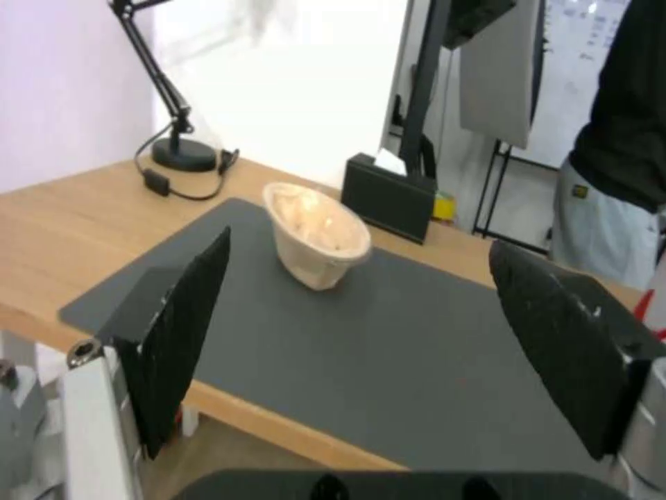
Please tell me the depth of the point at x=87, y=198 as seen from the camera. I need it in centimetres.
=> 54.2
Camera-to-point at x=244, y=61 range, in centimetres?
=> 90.5
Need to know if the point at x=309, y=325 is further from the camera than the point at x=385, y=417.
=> Yes.
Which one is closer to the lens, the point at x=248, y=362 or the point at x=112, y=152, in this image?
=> point at x=248, y=362
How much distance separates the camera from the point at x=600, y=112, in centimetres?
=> 116.4
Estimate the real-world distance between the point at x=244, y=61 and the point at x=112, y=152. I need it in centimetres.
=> 47.9
